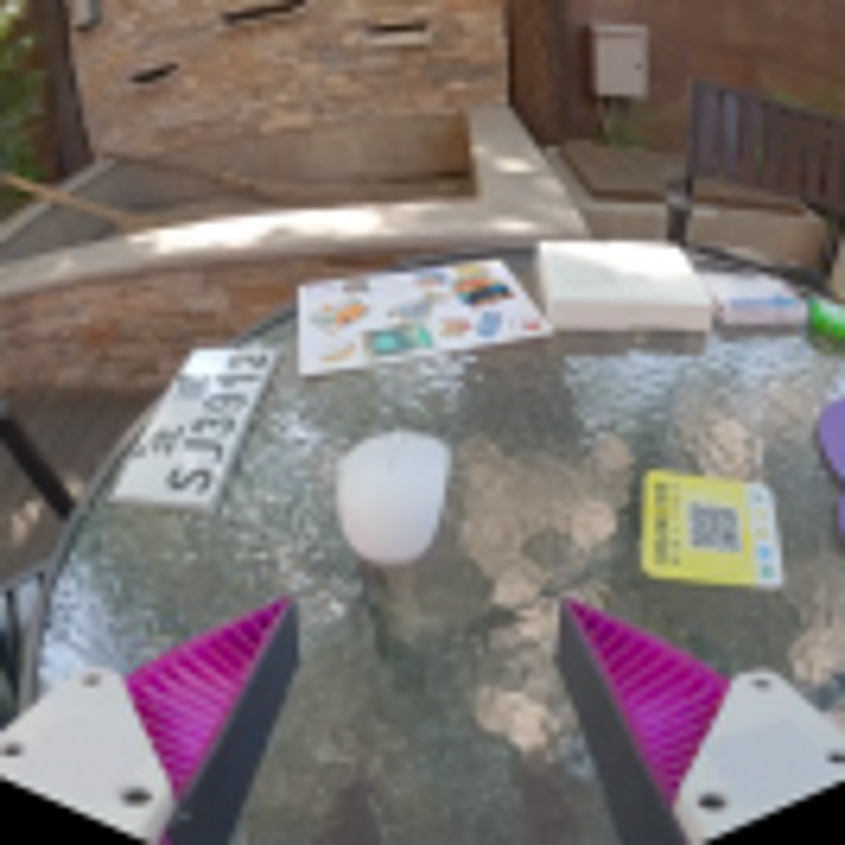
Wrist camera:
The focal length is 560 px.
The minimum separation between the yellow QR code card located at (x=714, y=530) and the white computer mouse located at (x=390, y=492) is 11.8 centimeters.
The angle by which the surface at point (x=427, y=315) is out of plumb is 88 degrees.
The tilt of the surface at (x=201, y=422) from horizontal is 1 degree.
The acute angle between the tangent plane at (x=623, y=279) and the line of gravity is 89 degrees.
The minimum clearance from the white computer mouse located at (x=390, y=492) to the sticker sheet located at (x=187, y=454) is 8.6 centimeters.
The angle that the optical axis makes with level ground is 42 degrees.
